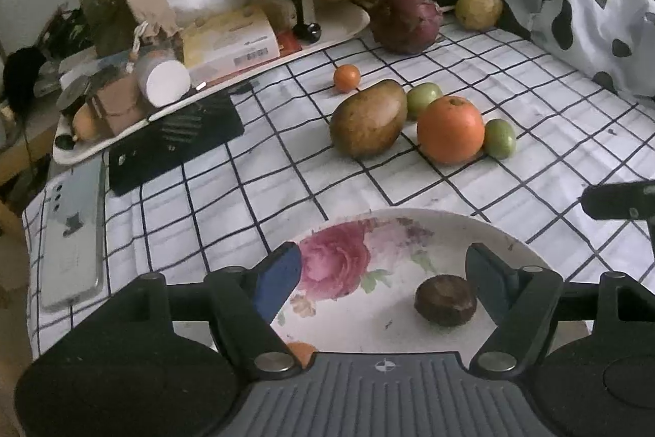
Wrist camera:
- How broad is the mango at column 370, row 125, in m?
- 0.068 meters.
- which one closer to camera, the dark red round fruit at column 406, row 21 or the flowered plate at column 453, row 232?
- The flowered plate.
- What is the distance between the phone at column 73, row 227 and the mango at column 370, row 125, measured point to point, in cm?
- 29.1 centimeters.
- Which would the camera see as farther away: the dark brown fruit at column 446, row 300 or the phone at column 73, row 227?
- The phone.
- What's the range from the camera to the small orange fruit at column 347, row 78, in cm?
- 35.9 centimeters.
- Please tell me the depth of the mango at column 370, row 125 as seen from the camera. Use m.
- 0.285 meters.
